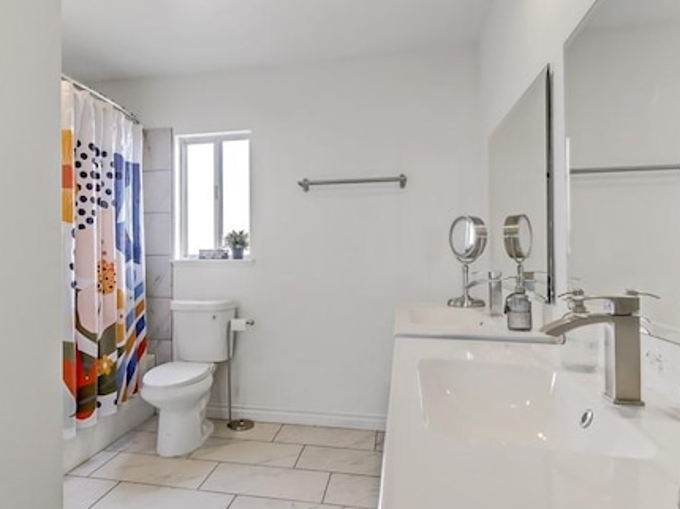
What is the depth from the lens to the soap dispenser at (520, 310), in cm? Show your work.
Edge pixels: (518, 290), (518, 331)
True size across the line of sight ≈ 14.3 cm
Size in pixels = 331 - 290 = 41 px
Focal length ≈ 430 px
Distance from the camera = focal length * true size / size in pixels = 430 * 14.3 / 41 = 150.0 cm
